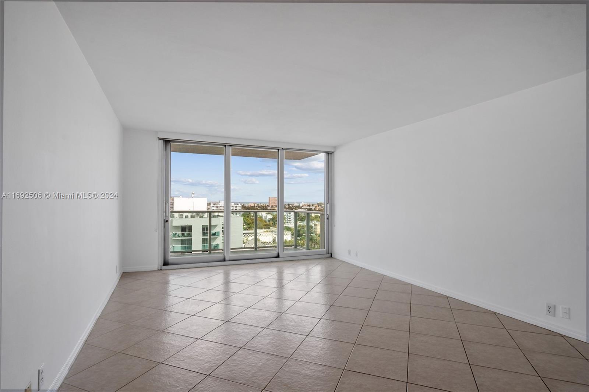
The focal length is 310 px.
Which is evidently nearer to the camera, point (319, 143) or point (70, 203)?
point (70, 203)

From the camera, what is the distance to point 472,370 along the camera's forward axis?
90.4 inches

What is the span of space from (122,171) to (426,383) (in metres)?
5.12

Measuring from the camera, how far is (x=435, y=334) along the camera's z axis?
115 inches

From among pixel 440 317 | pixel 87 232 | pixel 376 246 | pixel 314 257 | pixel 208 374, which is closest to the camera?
pixel 208 374

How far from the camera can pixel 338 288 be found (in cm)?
439

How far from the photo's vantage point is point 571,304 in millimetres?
2889

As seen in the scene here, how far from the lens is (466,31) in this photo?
216cm

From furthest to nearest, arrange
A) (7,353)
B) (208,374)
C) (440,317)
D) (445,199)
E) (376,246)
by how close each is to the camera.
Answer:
1. (376,246)
2. (445,199)
3. (440,317)
4. (208,374)
5. (7,353)

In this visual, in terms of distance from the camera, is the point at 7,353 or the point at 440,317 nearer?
the point at 7,353

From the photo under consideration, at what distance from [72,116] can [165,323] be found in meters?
2.09

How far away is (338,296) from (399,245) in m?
1.55

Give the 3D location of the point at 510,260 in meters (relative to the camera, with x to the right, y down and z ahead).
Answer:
(2.39, 0.72, 3.40)

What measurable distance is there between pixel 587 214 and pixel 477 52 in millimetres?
1814

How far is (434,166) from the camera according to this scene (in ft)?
14.3

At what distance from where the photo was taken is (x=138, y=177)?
17.5 feet

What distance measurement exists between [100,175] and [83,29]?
1.62m

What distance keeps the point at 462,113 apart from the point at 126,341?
4.50 metres

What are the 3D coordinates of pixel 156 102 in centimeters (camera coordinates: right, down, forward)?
(-172, -116, 382)

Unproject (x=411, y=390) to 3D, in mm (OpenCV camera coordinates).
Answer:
(778, 1296, 2049)

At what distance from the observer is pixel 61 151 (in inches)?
82.5

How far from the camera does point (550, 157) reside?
307 centimetres

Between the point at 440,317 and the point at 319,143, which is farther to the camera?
the point at 319,143
